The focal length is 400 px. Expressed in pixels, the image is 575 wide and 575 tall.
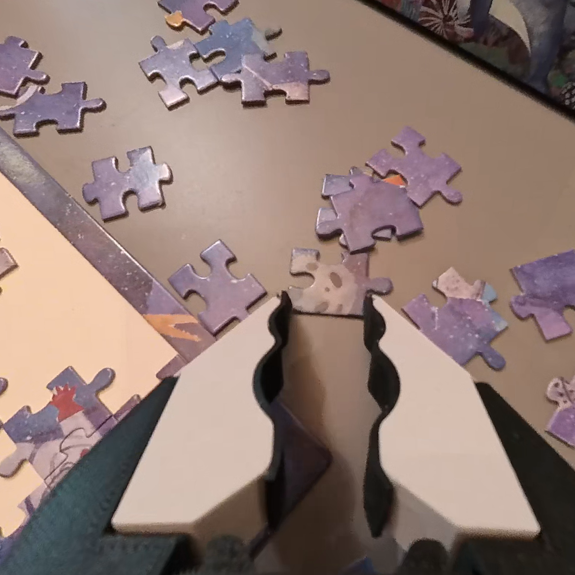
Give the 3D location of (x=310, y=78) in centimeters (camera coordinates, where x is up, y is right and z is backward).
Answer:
(9.5, 1.2, -19.7)

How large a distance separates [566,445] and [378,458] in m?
0.101

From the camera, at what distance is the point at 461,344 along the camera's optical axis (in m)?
0.142

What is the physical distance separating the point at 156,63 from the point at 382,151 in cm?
11.7

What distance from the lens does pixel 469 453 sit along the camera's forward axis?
69 mm

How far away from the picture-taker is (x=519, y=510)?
0.189 ft

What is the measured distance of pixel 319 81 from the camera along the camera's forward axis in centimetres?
19.7

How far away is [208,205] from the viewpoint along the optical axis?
180mm

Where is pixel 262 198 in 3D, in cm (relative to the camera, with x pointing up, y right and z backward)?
(3.7, -0.9, -17.8)

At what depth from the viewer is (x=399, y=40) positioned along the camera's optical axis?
20.2 cm

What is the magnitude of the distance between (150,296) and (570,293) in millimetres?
165

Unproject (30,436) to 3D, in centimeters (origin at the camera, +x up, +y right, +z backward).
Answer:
(-5.6, -9.3, -15.0)

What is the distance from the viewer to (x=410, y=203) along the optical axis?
0.545 ft

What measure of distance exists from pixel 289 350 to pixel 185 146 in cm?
10.6

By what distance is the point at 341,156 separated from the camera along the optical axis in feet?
0.595

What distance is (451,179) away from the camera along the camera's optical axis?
17.0 centimetres
